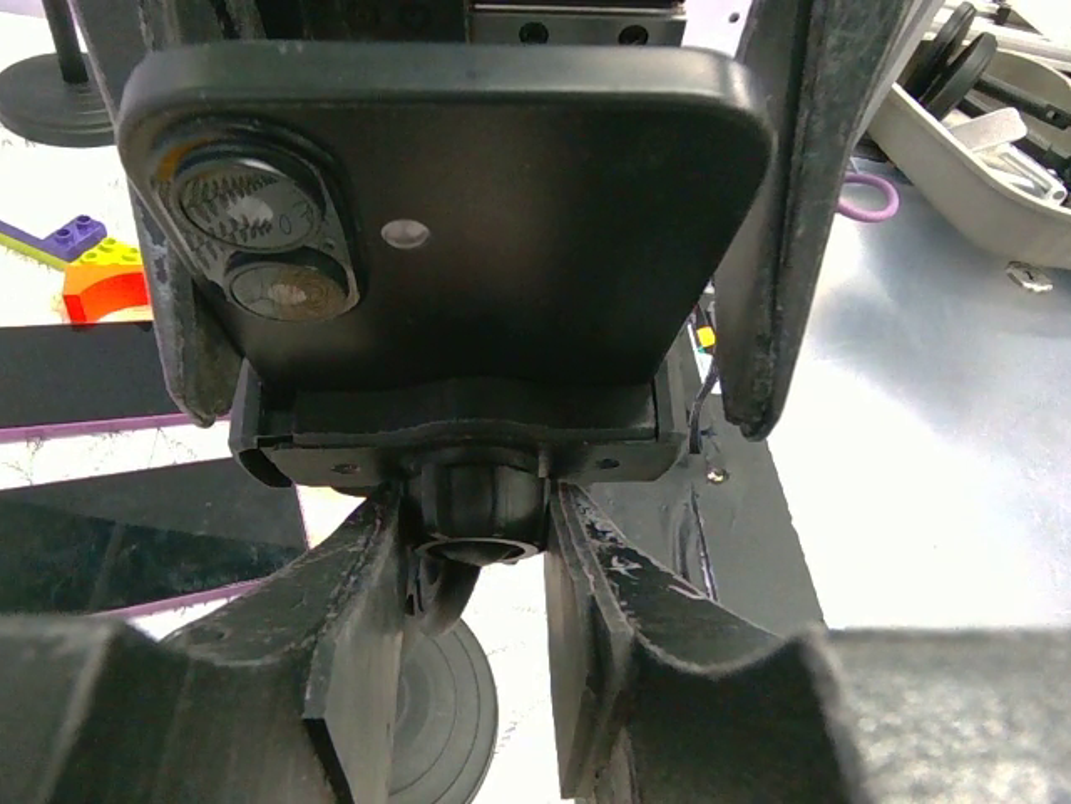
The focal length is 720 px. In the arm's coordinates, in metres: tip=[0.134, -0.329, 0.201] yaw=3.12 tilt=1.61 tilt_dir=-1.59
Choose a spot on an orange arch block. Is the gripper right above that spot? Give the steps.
Orange arch block: pixel (104, 283)
Spot straight below the gripper: (484, 500)
Gap right in the image ≈ -0.191 m
Gap up in the image ≈ 0.232 m
Image right, in the arm's axes = (cos(yaw), sin(yaw)) = (cos(3.12), sin(3.12)) = (-1.000, 0.022)
Image up, in the arm's axes = (-sin(yaw), cos(yaw)) = (-0.022, -1.000)
Move = gap right × image right + gap up × image up = -0.191 × (-1.000, 0.022) + 0.232 × (-0.022, -1.000) = (0.186, -0.236) m
New position = tip + move = (0.134, -0.329) + (0.186, -0.236) = (0.320, -0.565) m
Length of the move = √(0.186² + (-0.236)²) = 0.300 m
Lined up (within 0.02 m)? 0.300 ≥ 0.02, so no
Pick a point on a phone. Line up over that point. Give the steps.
Phone: pixel (61, 377)
Spot straight below the gripper: (484, 500)
Gap right in the image ≈ -0.195 m
Gap up in the image ≈ 0.173 m
Image right, in the arm's axes = (cos(yaw), sin(yaw)) = (cos(3.12), sin(3.12)) = (-1.000, 0.022)
Image up, in the arm's axes = (-sin(yaw), cos(yaw)) = (-0.022, -1.000)
Move = gap right × image right + gap up × image up = -0.195 × (-1.000, 0.022) + 0.173 × (-0.022, -1.000) = (0.191, -0.177) m
New position = tip + move = (0.134, -0.329) + (0.191, -0.177) = (0.325, -0.506) m
Length of the move = √(0.191² + (-0.177)²) = 0.260 m
Lined up before the move (within 0.02 m)? 0.260 ≥ 0.02, so no
